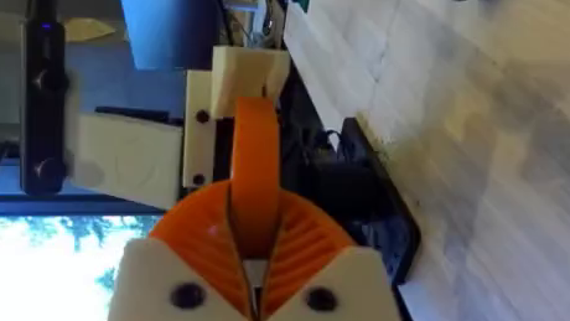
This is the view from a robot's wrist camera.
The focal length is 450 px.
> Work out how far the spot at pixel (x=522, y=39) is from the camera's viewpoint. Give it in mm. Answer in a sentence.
The distance between the lens and the spot at pixel (x=522, y=39) is 280mm.
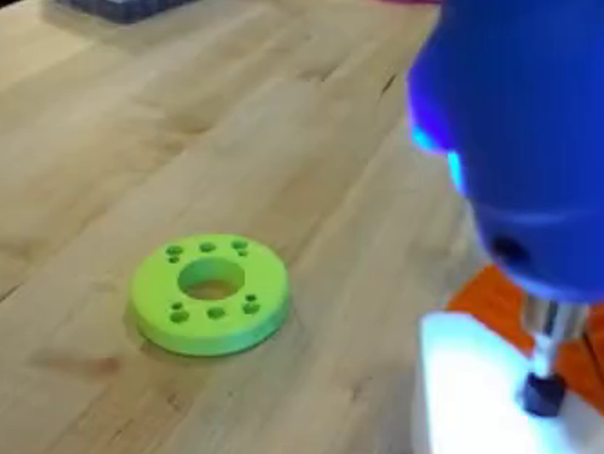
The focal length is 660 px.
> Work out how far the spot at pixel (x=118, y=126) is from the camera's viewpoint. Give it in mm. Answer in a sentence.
The distance between the lens and the spot at pixel (x=118, y=126) is 569mm.
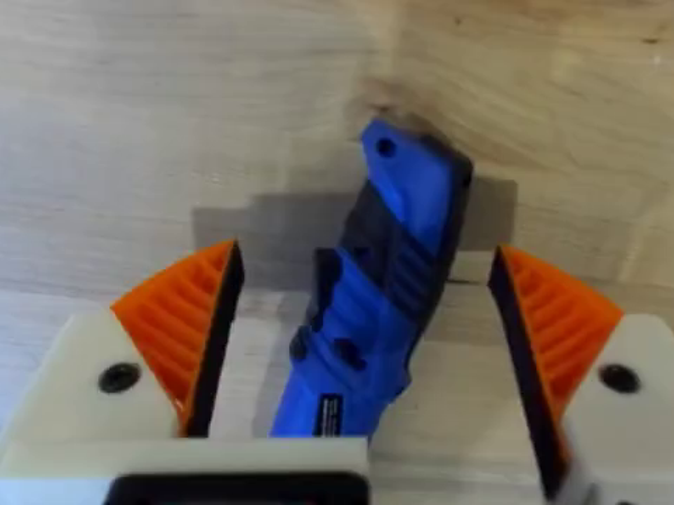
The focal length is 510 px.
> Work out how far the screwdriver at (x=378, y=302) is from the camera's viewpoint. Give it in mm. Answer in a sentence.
The distance between the lens and the screwdriver at (x=378, y=302) is 203mm.
